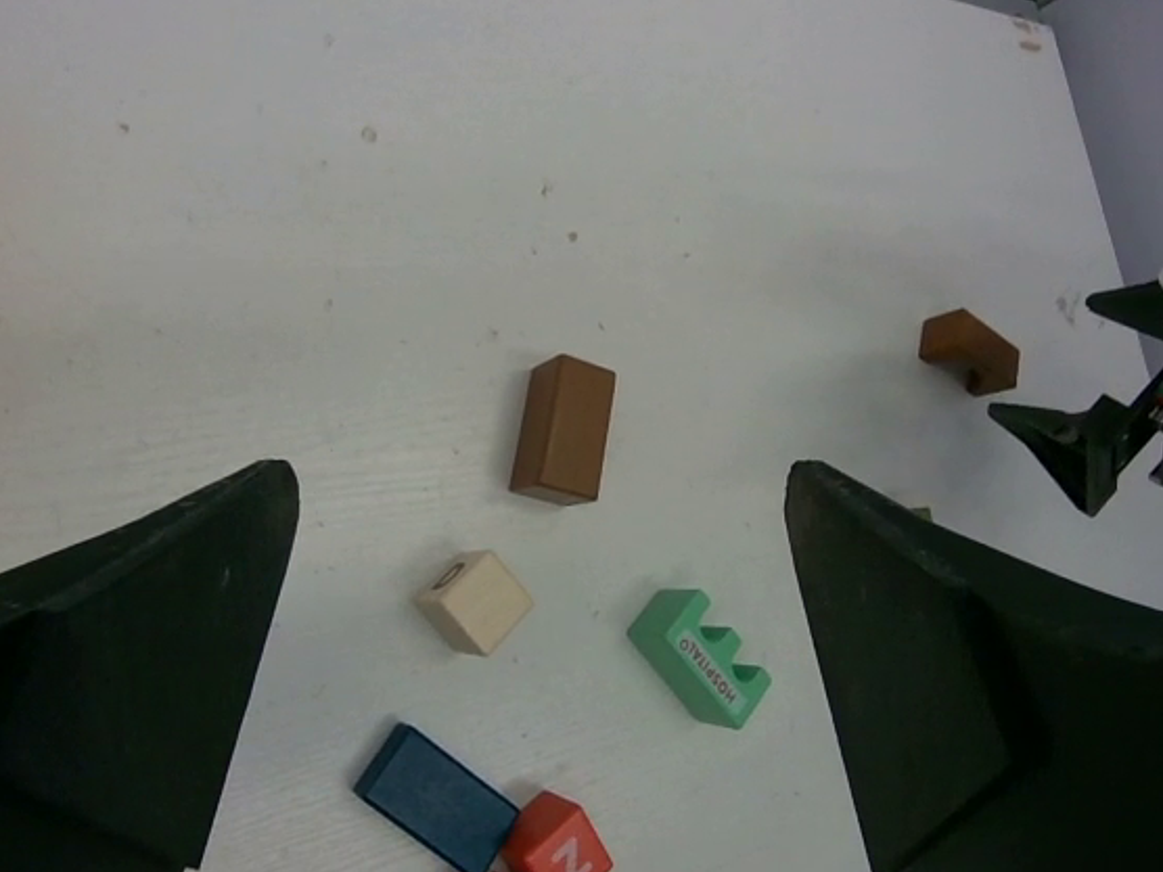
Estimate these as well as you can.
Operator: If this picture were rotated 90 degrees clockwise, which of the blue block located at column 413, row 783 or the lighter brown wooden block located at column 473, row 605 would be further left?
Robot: The blue block.
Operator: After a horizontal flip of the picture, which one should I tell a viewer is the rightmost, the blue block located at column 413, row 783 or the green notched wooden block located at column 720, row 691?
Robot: The blue block.
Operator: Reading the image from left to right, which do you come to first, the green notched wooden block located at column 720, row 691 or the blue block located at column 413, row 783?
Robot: The blue block.
